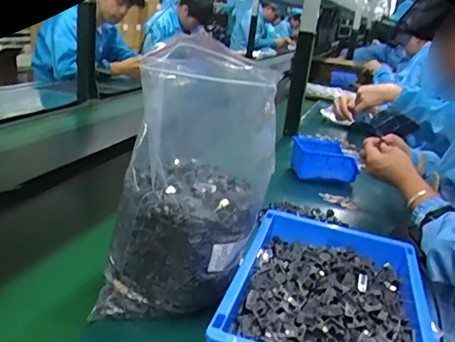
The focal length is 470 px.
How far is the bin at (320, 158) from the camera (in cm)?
105.3
